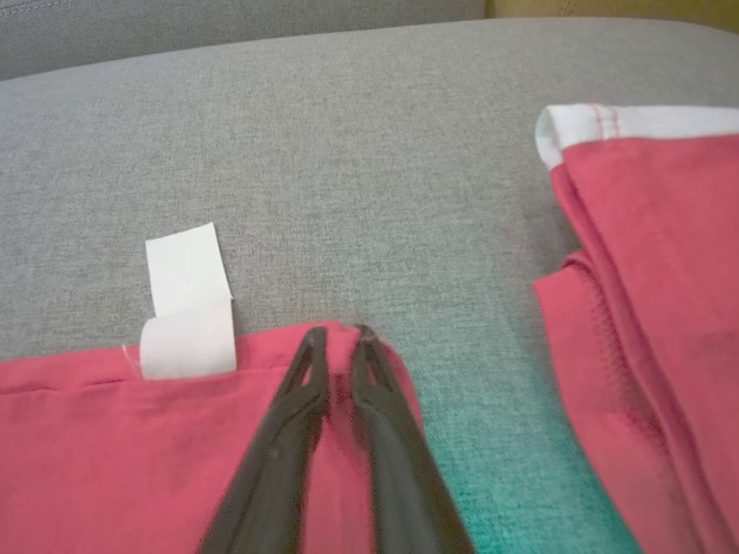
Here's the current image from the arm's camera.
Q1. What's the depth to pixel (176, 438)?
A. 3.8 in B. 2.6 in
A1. A.

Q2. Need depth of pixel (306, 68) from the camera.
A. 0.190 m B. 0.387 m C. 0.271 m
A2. A.

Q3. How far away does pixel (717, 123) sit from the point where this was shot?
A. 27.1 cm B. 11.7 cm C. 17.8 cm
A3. B.

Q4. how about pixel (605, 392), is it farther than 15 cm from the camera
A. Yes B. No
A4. B.

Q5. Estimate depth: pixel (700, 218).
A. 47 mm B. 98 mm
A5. B.

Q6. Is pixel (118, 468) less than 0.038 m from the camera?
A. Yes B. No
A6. B.

